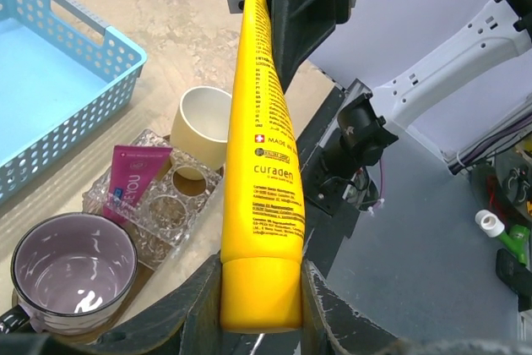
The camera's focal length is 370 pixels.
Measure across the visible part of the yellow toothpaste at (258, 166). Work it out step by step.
Physical size ≈ 2.7 cm
Endpoints: (227, 165), (299, 168)
Size in pixels = √((299 − 227)² + (168 − 165)²) = 72 px
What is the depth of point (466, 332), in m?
0.61
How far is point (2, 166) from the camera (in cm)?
32.6
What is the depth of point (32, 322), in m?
0.28
